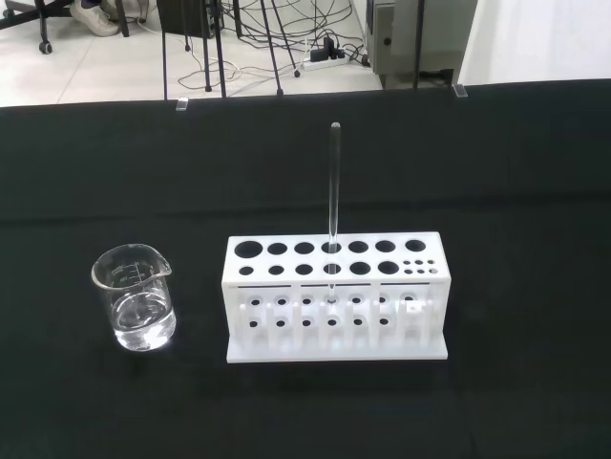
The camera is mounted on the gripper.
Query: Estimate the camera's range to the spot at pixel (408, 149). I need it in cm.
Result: 91.3 centimeters.
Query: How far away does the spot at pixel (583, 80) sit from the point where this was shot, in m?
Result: Its depth is about 1.067 meters.
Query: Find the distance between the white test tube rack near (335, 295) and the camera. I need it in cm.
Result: Close to 59.3 centimeters.
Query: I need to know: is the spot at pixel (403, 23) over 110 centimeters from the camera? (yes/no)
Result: yes
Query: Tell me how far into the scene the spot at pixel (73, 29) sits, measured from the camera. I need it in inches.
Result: Its depth is about 131.1 inches.
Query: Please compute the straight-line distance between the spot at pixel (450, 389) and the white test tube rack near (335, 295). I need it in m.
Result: I get 0.145 meters.
